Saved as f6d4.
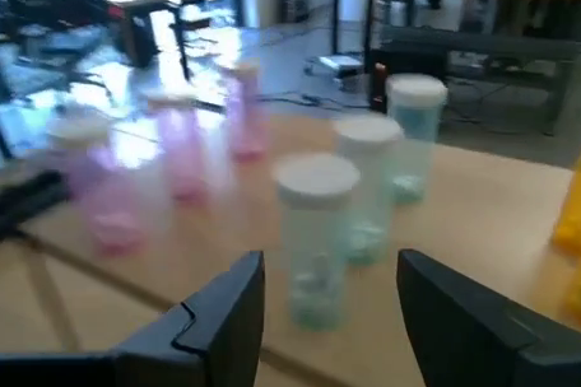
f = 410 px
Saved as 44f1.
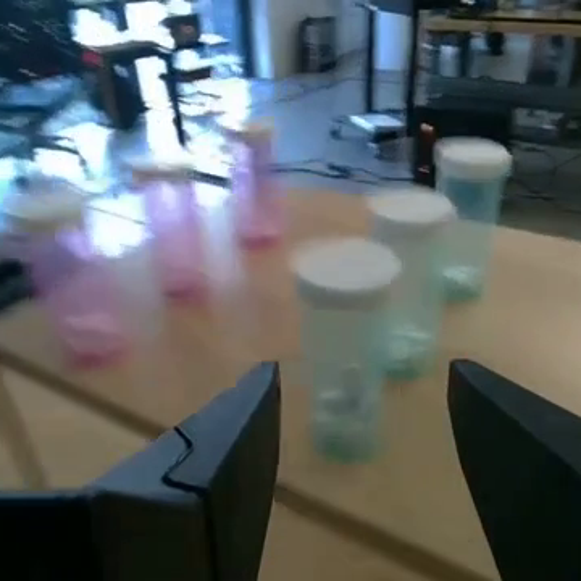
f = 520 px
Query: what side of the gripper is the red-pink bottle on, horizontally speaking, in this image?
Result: left
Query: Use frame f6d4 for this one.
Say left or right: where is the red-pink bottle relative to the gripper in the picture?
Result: left
